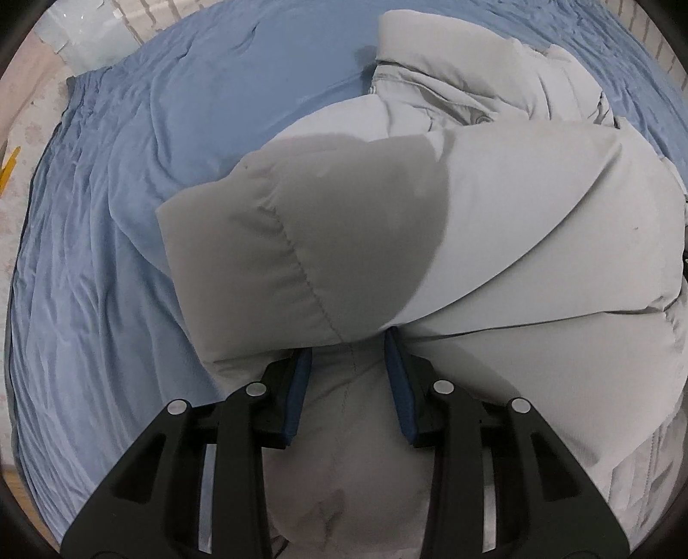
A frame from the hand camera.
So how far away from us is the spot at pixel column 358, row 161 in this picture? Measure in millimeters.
approx. 95 mm
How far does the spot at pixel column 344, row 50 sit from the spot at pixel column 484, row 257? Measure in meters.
approx. 0.238 m
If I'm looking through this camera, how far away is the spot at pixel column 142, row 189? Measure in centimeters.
approx. 17.2 cm
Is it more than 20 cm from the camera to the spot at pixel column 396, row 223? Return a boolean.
false
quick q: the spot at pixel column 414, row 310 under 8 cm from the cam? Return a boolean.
false
